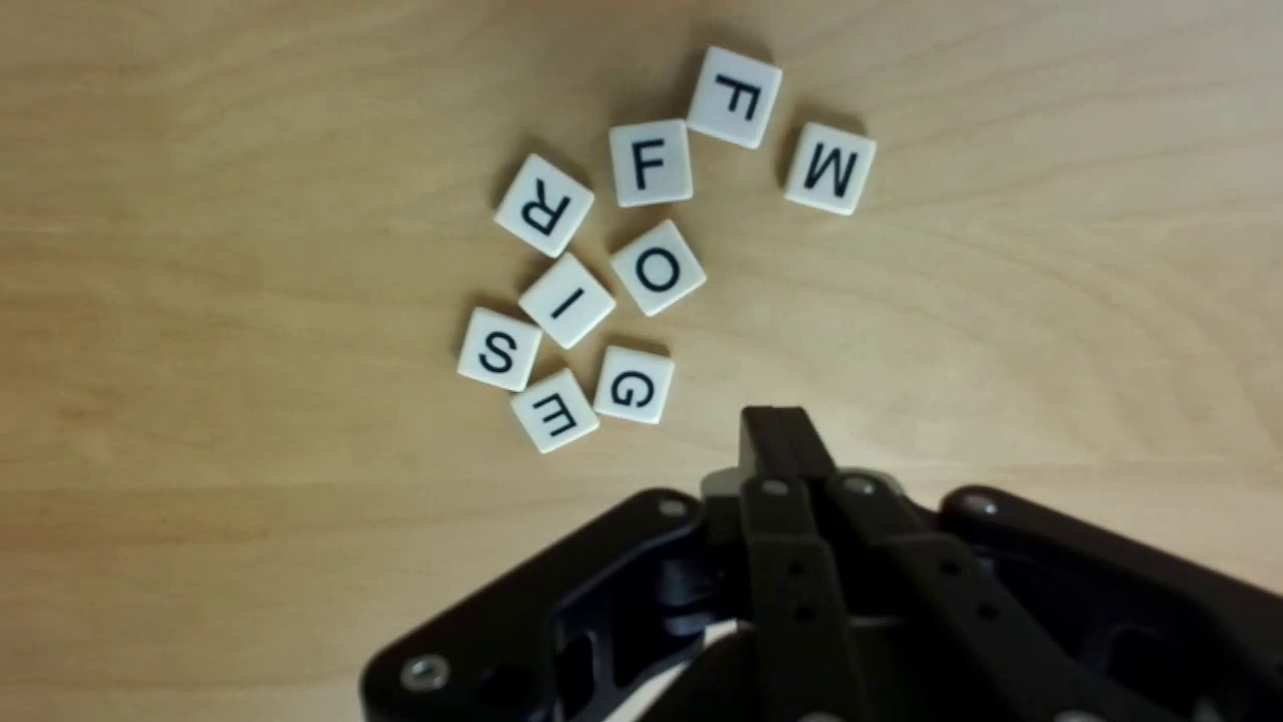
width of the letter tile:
2 centimeters
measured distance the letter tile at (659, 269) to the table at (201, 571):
16 centimeters
